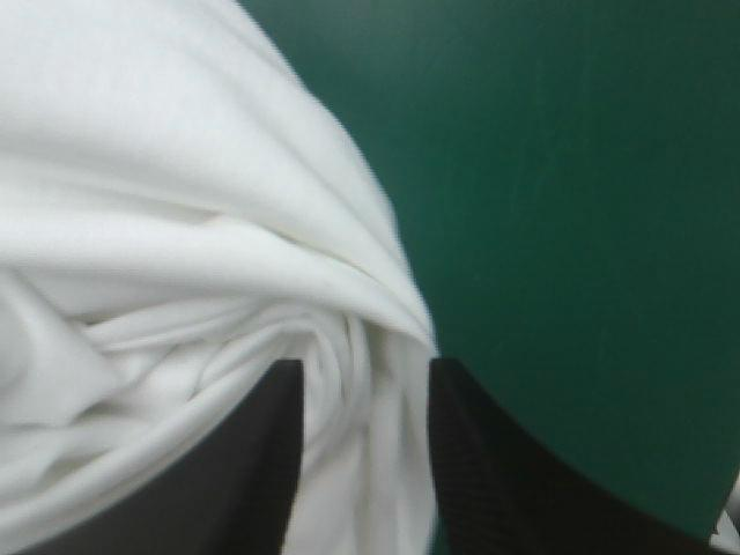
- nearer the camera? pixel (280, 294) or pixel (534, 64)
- pixel (280, 294)
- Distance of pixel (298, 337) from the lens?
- 0.141 meters
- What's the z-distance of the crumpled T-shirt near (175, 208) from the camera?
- 0.124 meters
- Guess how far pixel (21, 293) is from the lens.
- 0.120 meters
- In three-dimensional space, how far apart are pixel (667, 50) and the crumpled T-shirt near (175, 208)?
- 0.168 meters
